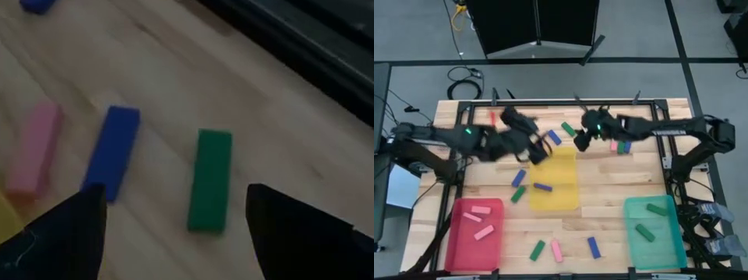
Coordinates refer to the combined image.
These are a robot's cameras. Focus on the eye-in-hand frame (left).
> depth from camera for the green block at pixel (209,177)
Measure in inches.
10 in
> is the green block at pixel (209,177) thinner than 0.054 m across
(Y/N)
Y
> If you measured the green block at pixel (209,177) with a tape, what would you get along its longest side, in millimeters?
76 mm
